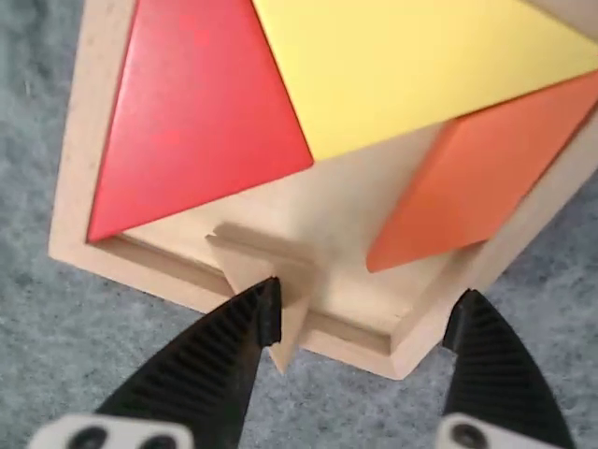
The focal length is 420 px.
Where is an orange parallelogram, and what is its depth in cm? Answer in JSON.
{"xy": [477, 178], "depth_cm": 11.0}
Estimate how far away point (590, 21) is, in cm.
9.1
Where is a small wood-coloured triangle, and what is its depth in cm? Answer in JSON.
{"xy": [266, 272], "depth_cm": 13.2}
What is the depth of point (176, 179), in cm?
11.3
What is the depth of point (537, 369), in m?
0.09
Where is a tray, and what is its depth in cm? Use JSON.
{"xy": [83, 234], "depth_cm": 12.3}
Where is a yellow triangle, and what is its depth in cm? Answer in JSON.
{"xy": [412, 66], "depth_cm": 9.6}
